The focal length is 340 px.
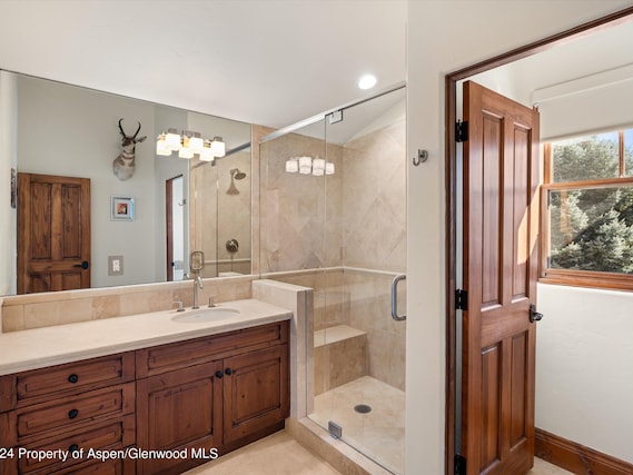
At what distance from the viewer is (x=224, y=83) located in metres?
2.49

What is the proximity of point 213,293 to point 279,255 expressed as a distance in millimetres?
661

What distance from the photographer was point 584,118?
6.42 feet

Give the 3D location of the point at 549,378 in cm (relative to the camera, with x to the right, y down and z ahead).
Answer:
(150, 91, 213)

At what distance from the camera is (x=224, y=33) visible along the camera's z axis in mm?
2052

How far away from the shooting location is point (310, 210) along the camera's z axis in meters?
3.05

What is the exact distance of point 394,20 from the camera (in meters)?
2.04

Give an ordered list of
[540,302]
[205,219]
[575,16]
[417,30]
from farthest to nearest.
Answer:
[205,219] > [540,302] > [417,30] > [575,16]

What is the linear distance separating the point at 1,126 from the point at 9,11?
599mm

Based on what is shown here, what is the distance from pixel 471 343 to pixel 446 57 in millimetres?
1300

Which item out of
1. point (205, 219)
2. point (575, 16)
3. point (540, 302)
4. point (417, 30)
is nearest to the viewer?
point (575, 16)

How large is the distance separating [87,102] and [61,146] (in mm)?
339

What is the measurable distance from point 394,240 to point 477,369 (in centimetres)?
125

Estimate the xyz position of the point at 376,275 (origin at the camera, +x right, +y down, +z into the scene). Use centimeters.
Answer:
(50, 31, 278)

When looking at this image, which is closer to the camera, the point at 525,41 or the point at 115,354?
the point at 525,41

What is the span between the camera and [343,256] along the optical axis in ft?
9.58

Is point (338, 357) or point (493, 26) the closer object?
point (493, 26)

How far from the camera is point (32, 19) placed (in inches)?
71.2

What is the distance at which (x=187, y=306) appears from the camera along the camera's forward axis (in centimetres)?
267

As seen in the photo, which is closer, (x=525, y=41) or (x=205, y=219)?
(x=525, y=41)

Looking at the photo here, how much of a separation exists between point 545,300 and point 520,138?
42.1 inches

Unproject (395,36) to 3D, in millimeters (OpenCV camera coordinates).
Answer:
(513, -1300, 2163)

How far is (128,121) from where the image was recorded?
2441mm
